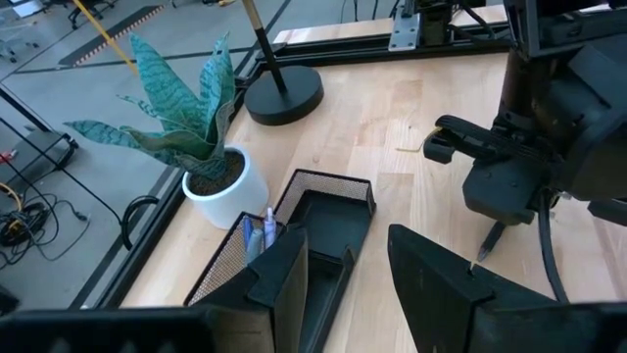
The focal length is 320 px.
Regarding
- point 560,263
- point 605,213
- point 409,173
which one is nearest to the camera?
point 605,213

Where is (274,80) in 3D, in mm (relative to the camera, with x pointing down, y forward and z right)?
(-195, 627, -82)

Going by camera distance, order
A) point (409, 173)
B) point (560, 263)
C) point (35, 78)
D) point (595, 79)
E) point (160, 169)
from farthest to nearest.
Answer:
point (35, 78) > point (160, 169) > point (409, 173) > point (560, 263) > point (595, 79)

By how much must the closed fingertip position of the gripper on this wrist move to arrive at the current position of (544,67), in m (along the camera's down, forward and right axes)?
(-0.096, 0.106, 0.147)

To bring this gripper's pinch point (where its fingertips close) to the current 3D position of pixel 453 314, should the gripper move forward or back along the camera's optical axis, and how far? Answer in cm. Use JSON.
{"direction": "back", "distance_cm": 4.5}

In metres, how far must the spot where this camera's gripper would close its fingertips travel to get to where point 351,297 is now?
0.26

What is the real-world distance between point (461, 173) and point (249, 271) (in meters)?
0.40

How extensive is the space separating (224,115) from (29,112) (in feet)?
10.33

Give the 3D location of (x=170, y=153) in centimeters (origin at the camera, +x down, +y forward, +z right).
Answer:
(-2.9, 35.3, -16.2)

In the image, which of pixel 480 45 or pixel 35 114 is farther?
pixel 35 114

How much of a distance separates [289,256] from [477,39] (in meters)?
0.62

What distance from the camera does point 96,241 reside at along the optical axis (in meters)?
1.75

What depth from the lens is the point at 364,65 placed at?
633 mm

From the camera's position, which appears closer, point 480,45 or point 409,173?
point 409,173

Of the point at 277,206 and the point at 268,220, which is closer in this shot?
the point at 268,220

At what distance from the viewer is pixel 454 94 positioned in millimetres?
516

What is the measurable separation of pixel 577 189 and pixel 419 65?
0.44m

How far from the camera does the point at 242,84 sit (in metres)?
0.65

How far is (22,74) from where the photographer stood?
154.41 inches

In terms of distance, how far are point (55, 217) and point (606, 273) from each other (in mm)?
2549

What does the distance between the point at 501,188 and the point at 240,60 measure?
277.6cm

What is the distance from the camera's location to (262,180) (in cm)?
45.8

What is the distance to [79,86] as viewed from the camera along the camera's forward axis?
323.1 centimetres

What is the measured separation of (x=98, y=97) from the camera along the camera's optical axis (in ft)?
9.68

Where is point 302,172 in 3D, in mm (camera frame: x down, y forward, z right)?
(-10, 423, -18)

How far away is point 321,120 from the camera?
0.56 meters

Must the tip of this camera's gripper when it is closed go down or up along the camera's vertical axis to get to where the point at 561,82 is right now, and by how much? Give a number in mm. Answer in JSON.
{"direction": "up", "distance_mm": 84}
